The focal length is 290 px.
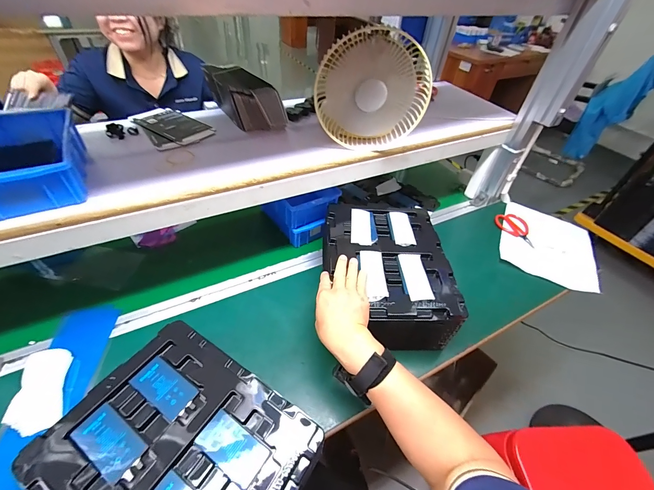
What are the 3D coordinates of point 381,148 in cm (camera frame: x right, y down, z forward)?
(10.7, -19.0, 57.8)

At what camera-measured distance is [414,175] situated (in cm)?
105.0

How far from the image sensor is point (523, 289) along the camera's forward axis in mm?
665

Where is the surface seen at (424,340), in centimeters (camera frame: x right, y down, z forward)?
(18.8, 18.4, 57.1)

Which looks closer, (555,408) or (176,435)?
(176,435)

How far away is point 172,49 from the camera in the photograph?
951 mm

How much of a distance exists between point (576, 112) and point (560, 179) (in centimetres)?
47.4

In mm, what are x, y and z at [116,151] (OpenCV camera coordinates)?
(-367, -162, 513)

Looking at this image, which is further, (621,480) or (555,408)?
(555,408)

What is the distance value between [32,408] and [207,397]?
27.0 centimetres

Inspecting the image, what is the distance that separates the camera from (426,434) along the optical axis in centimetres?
35.1

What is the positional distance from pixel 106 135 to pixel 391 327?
64.6 centimetres

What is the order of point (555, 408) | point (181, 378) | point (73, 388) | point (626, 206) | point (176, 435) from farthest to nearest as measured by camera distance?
point (626, 206)
point (555, 408)
point (73, 388)
point (181, 378)
point (176, 435)

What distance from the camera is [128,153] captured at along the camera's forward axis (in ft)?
1.67

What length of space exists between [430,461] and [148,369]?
1.228ft

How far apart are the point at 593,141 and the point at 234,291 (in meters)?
2.50

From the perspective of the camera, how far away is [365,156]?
56.7cm

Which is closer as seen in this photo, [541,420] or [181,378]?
[181,378]

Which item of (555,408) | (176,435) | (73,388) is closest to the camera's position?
(176,435)

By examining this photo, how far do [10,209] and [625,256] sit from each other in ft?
8.52

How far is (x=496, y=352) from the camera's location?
117.3cm

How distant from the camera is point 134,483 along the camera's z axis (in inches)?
12.61

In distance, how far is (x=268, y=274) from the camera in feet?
2.09
